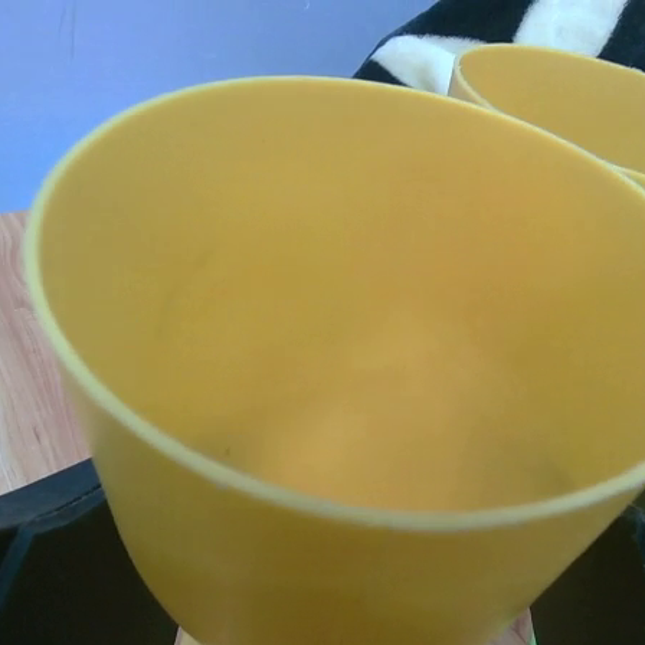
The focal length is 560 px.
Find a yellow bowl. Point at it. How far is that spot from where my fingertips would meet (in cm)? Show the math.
Where the fingertips would meet: pixel (360, 415), depth ≈ 14.9 cm
Yellow bowl: pixel (383, 341), depth ≈ 12.3 cm
Forward = object depth - fingertip depth = 12.3 - 14.9 = -2.6 cm
Right of the fingertips ≈ 0.6 cm
Down from the fingertips ≈ -2.0 cm
Total distance = sqrt(forward^2 + right^2 + down^2) = sqrt((-2.6)^2 + 0.6^2 + (-2.0)^2) = 3.3 cm
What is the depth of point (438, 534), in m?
0.045
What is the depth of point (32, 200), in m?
0.393
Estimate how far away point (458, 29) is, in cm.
27.2
